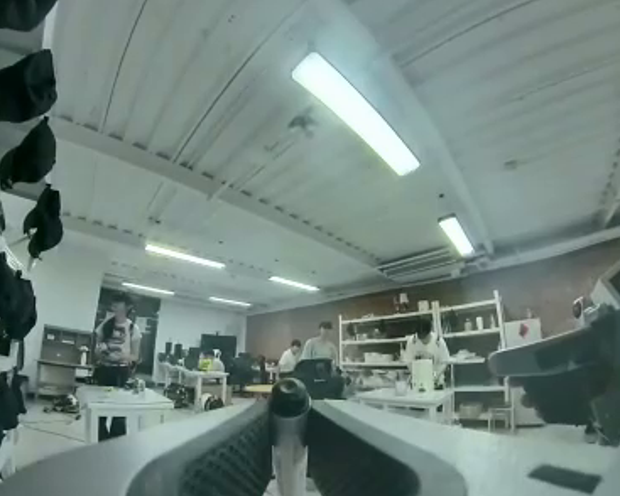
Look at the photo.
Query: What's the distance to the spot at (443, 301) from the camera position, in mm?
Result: 4261 mm.
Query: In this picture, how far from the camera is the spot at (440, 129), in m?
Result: 1.958 m.
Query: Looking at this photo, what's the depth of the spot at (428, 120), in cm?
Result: Estimated at 166.4 cm.
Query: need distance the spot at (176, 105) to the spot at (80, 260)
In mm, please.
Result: The distance is about 3457 mm.
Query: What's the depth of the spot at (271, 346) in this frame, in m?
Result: The camera is 5.278 m from the spot at (271, 346).
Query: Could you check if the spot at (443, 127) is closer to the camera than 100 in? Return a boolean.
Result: true
